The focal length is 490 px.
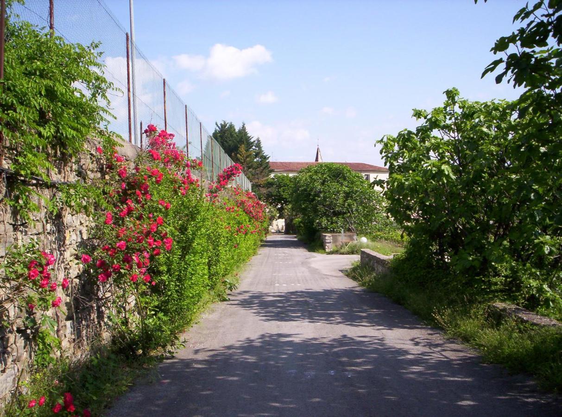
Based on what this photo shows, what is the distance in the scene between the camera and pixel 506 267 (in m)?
8.55

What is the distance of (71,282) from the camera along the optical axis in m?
5.44

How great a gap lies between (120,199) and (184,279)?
149cm

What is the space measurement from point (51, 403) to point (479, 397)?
4068 millimetres

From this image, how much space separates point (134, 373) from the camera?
5.73 m

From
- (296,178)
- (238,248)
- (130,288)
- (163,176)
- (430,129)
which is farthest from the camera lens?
(296,178)

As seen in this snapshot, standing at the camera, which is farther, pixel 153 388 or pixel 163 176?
pixel 163 176

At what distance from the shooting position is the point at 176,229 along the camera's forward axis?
24.6 feet

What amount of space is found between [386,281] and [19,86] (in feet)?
32.0

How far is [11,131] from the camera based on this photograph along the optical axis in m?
4.11

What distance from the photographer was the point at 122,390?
515cm

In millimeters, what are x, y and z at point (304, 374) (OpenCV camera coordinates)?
(273, 1960, 5824)

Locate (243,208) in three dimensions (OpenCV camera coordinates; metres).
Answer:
(-1.62, -0.01, 21.27)

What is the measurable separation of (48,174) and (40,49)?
4.08ft

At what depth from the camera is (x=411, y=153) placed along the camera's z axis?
32.3ft

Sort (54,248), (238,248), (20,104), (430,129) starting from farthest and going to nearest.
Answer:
(238,248) → (430,129) → (54,248) → (20,104)

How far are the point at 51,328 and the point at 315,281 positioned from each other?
36.1 feet

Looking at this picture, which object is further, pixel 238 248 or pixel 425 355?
pixel 238 248

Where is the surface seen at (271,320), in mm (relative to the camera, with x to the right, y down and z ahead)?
(-177, 2049, 9000)

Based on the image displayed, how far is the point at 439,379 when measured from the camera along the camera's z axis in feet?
18.5

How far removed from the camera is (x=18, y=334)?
4234 mm

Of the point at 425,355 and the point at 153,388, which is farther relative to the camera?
the point at 425,355

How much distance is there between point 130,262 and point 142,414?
1.81 meters
